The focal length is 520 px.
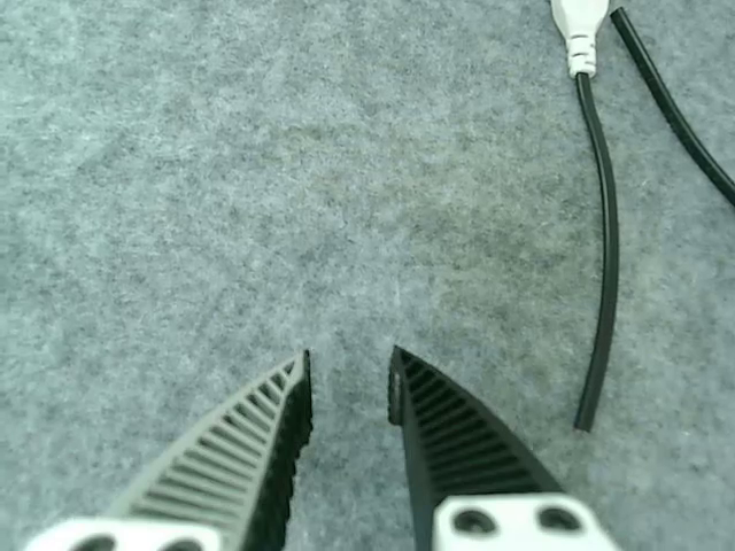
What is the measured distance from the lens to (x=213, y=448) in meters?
0.10

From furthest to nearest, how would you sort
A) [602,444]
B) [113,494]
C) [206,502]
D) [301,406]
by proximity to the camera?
[602,444] > [113,494] > [301,406] > [206,502]

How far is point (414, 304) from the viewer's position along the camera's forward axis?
164 millimetres

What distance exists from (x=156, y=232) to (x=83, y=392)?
5.0cm

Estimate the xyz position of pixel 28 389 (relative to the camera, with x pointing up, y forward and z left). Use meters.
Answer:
(-0.031, 0.143, 0.093)

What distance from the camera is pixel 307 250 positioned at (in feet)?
0.54

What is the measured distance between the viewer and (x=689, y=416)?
16.7 centimetres

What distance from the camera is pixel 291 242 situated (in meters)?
0.16

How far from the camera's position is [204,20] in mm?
181

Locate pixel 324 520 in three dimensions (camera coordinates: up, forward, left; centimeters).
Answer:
(-6.8, 14.5, 1.1)

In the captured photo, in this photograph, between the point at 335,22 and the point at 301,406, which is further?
the point at 335,22

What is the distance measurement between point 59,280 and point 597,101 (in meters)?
0.19

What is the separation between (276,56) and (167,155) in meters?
0.05

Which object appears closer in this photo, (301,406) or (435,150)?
(301,406)

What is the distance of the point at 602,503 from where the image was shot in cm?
15.7

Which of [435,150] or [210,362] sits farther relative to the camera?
[435,150]

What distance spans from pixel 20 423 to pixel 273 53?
139mm

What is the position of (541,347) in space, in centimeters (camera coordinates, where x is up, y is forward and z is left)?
(-2.3, 16.6, -5.6)

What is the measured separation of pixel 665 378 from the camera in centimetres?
17.0

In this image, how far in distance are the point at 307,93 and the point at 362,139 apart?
0.03 metres

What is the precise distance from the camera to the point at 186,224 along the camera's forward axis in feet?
0.53

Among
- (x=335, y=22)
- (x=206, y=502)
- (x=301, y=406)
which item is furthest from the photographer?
(x=335, y=22)

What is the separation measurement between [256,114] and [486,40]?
91 millimetres
